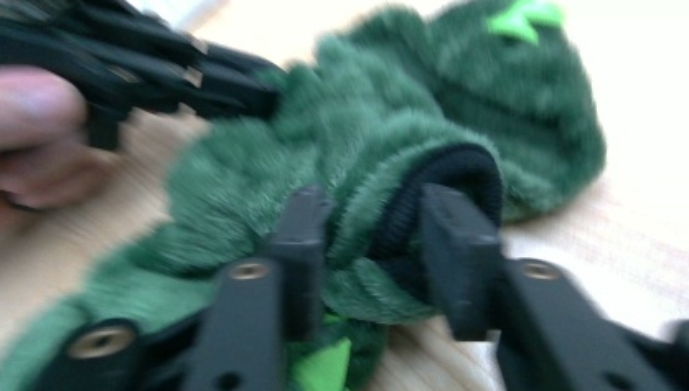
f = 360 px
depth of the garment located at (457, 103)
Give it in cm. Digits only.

14.3

